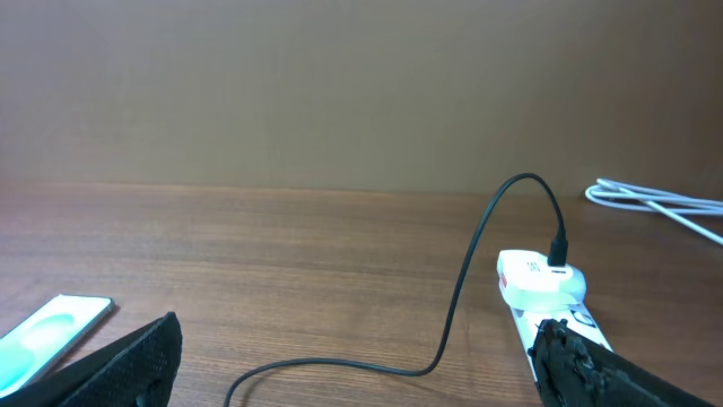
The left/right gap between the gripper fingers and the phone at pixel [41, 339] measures 11.6 in left.
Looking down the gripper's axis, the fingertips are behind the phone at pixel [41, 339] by 7.1 in.
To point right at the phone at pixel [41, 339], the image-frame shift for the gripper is down.
